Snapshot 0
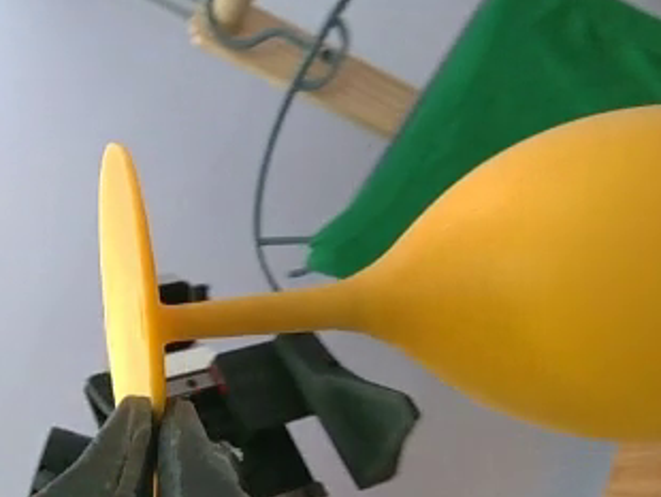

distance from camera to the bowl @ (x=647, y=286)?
It's about 13.7 centimeters away.

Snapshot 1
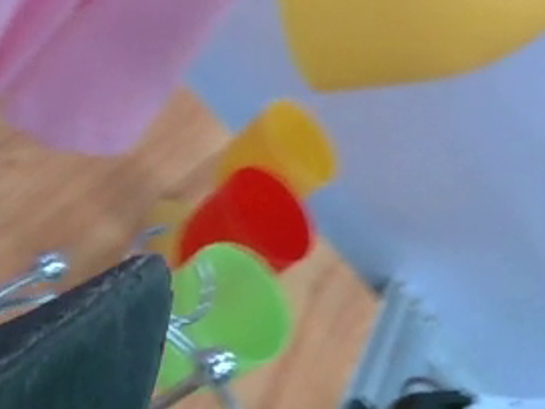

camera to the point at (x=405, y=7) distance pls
Around 26.3 centimeters.

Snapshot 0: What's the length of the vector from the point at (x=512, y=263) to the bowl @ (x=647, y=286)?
My estimate is 2.0 centimeters.

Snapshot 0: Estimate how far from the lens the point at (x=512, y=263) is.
The point at (x=512, y=263) sits about 14.3 centimeters away.

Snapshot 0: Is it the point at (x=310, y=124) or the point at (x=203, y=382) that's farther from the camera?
The point at (x=310, y=124) is the farther one.

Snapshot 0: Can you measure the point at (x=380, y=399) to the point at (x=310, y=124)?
It comes to 63.2 centimeters.

